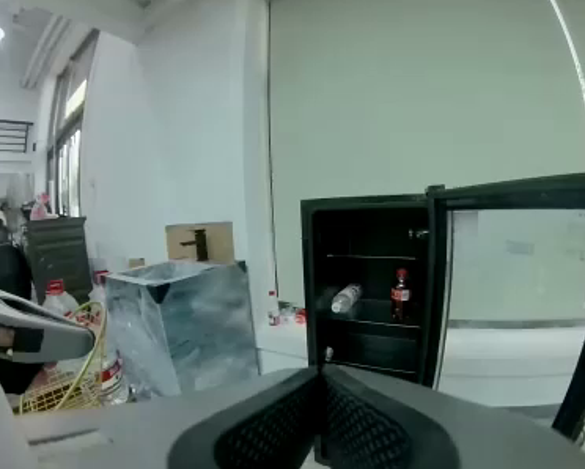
What's the distance to the soda bottle @ <400, 295> from the camera position? 2.3 feet
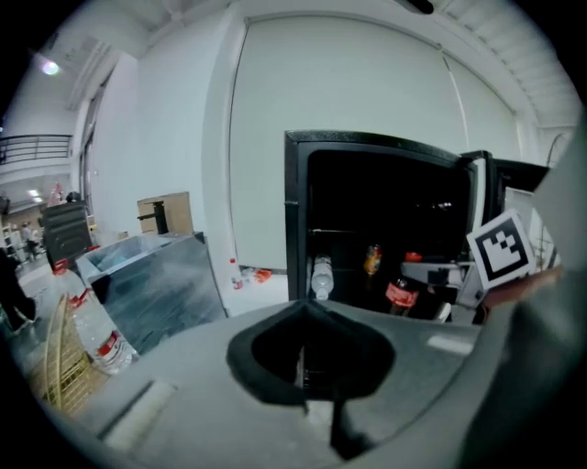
What's the distance to the black fridge @ <296, 212> from the camera position? 0.7 feet
